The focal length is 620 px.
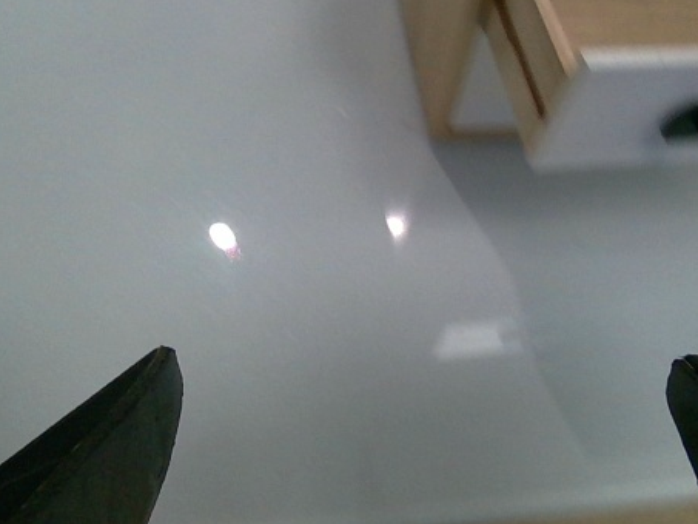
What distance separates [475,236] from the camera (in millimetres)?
455

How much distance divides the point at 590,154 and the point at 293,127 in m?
0.252

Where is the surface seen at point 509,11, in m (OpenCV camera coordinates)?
(0.089, -0.138, 0.333)

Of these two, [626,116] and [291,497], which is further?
[291,497]

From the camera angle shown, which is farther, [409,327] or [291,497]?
[409,327]

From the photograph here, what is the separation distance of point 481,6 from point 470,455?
0.893 ft

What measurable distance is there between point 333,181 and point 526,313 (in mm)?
172

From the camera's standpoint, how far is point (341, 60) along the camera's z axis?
0.533 meters

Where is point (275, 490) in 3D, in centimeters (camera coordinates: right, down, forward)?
(-4.2, 13.1, 35.7)

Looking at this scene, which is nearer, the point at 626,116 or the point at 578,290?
the point at 626,116

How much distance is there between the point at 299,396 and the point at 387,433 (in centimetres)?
5.9

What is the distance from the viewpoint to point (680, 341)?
0.431 metres

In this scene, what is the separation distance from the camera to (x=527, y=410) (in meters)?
0.396

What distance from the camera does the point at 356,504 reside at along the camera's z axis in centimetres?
35.7

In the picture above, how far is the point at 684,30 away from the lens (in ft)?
1.189

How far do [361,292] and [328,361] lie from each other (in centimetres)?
5.5

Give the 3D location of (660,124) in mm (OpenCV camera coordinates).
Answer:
(155, -68, 298)

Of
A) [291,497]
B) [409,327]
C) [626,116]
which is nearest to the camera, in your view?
[626,116]

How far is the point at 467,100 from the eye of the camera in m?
0.438

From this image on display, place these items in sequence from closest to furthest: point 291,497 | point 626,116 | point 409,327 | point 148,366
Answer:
point 148,366
point 626,116
point 291,497
point 409,327

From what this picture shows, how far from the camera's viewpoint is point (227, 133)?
0.484m

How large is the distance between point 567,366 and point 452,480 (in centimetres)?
11.4

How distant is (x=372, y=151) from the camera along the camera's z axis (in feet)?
1.589
